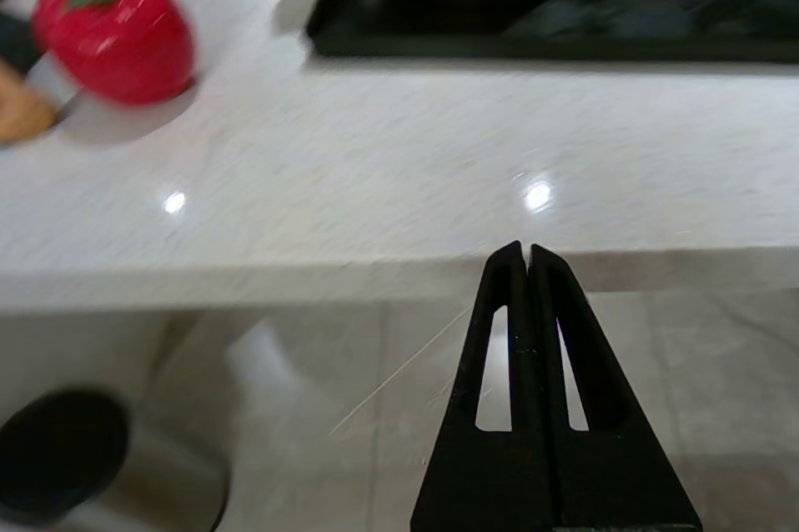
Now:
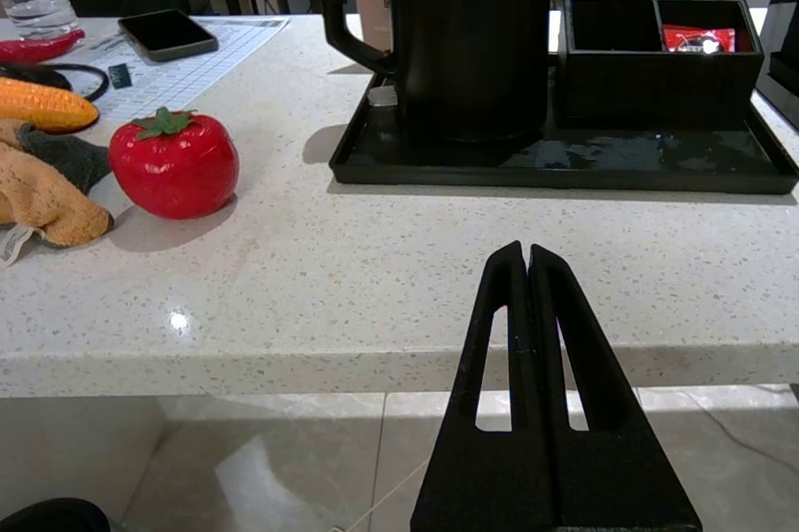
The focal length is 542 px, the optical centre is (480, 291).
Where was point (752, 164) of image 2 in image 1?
[797, 27]
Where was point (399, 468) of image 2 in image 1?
[404, 348]
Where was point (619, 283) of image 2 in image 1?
[637, 175]
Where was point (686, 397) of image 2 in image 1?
hidden
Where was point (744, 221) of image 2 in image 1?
[783, 98]
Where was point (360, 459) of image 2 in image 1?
[366, 341]
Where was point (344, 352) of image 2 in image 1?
[331, 260]
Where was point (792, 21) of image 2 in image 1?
out of view
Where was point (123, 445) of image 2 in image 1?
[132, 332]
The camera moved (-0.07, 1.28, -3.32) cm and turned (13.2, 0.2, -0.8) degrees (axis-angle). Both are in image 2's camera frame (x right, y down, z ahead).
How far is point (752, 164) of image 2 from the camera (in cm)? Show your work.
Match in image 1: (797, 27)
Lens distortion: small
With the camera's turn undone = (797, 27) rotated by (-13.2, -0.2, 0.8) degrees = (773, 172)
Parallax in x = 773 - 752 = 21 px
Pixels from centre = 773 - 480 = 293 px
Depth = (focal length * move right - pixels from centre * move ahead) / parallax = (542 * (-0.07) - 293 * (-3.32)) / 21 = (-37.94 - (-972.76)) / 21 = 934.82 / 21 = 44.5 cm
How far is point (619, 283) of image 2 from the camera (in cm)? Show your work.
Match in image 1: (637, 175)
Lens distortion: small
With the camera's turn undone = (637, 175) rotated by (-13.2, -0.2, 0.8) degrees = (632, 304)
Parallax in y = 304 - 283 = 21 px
Pixels from centre = 304 - 291 = 13 px
Depth = (focal length * move down - pixels from centre * move ahead) / parallax = (542 * 1.28 - 13 * (-3.32)) / 21 = (693.76 - (-43.16)) / 21 = 736.92 / 21 = 35.1 cm
